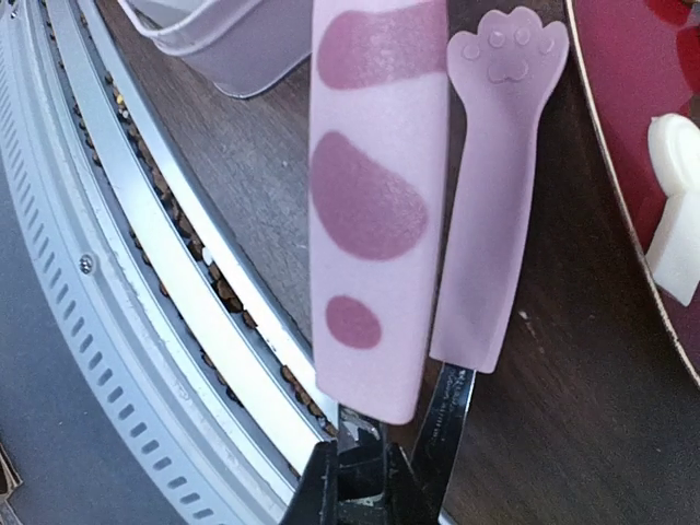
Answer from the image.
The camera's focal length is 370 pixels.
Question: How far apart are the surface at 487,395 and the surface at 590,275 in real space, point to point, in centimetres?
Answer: 6.0 centimetres

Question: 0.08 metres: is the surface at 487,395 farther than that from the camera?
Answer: Yep

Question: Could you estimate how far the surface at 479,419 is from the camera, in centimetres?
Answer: 13.0 centimetres

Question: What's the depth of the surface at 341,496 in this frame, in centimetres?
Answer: 7.4 centimetres

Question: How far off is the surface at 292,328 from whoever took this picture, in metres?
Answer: 0.143 metres

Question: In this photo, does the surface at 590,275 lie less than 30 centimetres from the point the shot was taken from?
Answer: Yep

